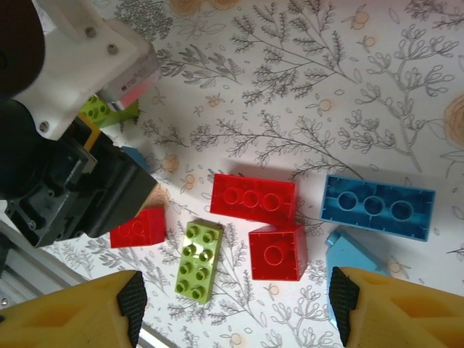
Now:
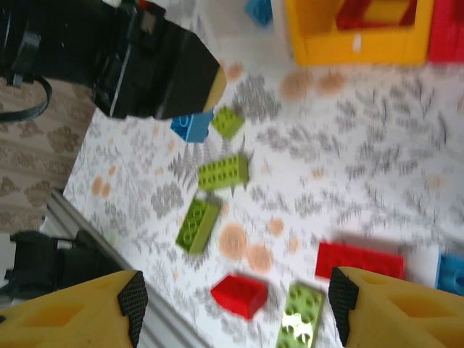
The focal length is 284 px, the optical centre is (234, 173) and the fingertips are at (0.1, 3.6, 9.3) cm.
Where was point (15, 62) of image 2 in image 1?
out of view
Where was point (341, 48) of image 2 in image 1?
out of view
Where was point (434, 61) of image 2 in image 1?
out of view
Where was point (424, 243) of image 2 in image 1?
[315, 168]
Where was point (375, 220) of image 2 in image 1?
[271, 149]
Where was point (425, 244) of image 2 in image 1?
[316, 169]
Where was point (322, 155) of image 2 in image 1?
[218, 79]
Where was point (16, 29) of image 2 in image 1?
out of view
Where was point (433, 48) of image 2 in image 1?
out of view
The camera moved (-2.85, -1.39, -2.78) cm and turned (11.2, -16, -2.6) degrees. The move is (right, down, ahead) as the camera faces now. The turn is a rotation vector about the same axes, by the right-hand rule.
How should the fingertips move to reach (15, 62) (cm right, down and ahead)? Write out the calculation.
Same point in image 1: out of view, so can't triangulate
Estimated depth ≈ 13.9 cm
Right of the camera ≈ -10.9 cm
Down from the camera ≈ -5.5 cm
From the fingertips = (right, down, depth) − fingertips = (-10.9, -5.5, 13.9) − (0.1, 3.6, 9.3) = (-11.0, -9.1, 4.6) cm
Between the fingers? no
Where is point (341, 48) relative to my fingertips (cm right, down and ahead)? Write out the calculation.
Same point in image 1: out of view, so can't triangulate
Estimated depth ≈ 25.9 cm
Right of the camera ≈ 9.9 cm
Down from the camera ≈ -11.5 cm
From the fingertips = (right, down, depth) − fingertips = (9.9, -11.5, 25.9) − (0.1, 3.6, 9.3) = (9.8, -15.1, 16.6) cm
Between the fingers? no
